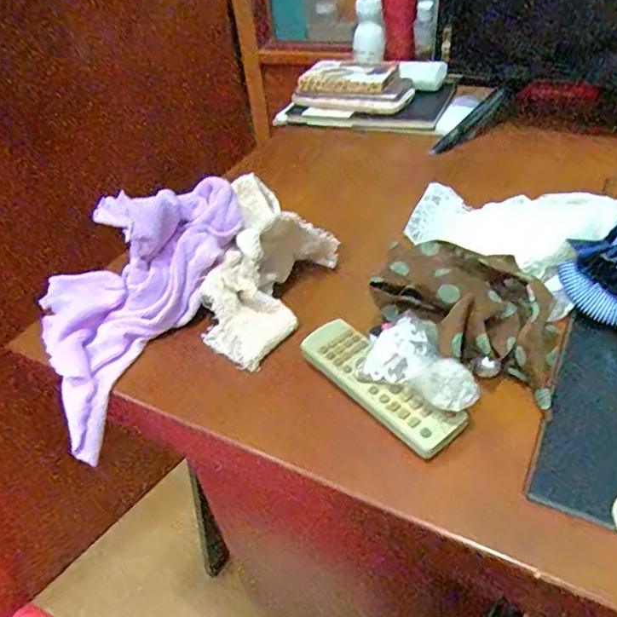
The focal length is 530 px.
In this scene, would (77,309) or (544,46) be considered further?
(544,46)

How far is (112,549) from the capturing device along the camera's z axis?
1.070 metres

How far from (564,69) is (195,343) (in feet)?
1.768

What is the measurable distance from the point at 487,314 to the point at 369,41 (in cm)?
62.7

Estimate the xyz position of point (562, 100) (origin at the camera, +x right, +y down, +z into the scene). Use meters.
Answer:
(0.309, -0.253, 0.645)

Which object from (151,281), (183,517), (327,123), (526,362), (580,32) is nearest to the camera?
(526,362)

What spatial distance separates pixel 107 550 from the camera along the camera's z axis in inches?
42.19

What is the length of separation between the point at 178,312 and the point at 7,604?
3.085 feet

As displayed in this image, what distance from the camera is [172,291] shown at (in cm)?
41.5

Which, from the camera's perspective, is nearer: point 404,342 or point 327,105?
point 404,342

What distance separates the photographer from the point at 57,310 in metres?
0.463

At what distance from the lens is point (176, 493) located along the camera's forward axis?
1.134 meters

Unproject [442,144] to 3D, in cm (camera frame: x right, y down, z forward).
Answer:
(16.1, -19.7, 63.7)

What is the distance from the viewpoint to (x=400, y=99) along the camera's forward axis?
715 mm

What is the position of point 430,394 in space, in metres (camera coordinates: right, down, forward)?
(0.072, 0.050, 0.311)

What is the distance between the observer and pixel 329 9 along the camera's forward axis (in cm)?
91.8

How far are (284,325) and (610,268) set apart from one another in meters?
0.238

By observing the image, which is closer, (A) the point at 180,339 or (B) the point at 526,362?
(B) the point at 526,362

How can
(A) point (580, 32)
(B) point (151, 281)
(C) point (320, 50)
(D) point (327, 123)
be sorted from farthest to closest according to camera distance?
(C) point (320, 50) > (D) point (327, 123) > (A) point (580, 32) > (B) point (151, 281)

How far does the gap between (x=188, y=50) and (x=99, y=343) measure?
467 millimetres

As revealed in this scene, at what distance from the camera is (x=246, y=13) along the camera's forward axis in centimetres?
92.4

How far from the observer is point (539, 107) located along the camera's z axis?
2.127ft

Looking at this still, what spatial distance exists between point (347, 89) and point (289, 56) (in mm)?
313
